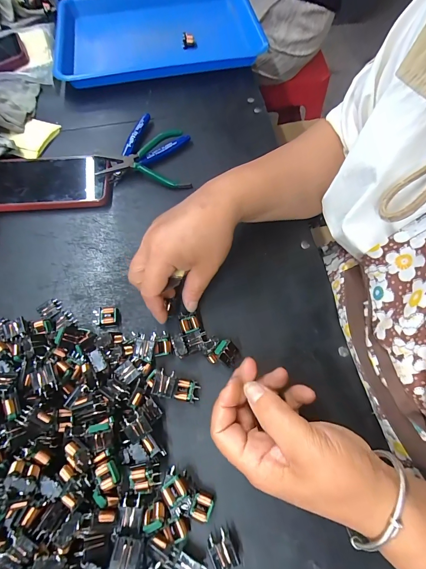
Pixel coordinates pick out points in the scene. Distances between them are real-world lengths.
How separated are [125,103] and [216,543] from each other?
0.533m

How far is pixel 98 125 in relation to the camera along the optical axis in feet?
1.369

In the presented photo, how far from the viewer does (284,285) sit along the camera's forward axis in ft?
1.071

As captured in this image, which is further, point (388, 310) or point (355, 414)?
point (355, 414)

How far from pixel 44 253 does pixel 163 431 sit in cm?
23.6

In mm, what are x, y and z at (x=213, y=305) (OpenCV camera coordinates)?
(0, 22, 308)

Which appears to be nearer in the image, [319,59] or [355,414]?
[355,414]

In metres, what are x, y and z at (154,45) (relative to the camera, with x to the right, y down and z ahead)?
(-0.117, -0.474, 0.574)

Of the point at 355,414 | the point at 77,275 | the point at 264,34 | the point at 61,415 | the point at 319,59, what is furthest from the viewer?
the point at 319,59

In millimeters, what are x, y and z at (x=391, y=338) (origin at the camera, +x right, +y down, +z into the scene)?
(123, 37, 208)

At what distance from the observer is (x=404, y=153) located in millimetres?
199

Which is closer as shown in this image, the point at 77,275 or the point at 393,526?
the point at 393,526

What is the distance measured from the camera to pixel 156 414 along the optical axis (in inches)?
10.21

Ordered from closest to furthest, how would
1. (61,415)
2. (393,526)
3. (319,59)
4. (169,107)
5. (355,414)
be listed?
(393,526), (61,415), (355,414), (169,107), (319,59)

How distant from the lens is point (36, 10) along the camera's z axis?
500mm

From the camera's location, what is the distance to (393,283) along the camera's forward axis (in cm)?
21.4

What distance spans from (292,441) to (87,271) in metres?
0.263

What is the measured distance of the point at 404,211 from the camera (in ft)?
0.633

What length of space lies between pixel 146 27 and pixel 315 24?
414mm

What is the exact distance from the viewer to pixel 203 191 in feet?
0.868

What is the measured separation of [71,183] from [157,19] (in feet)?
1.340

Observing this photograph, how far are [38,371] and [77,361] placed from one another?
32 mm

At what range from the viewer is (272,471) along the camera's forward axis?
0.191 meters
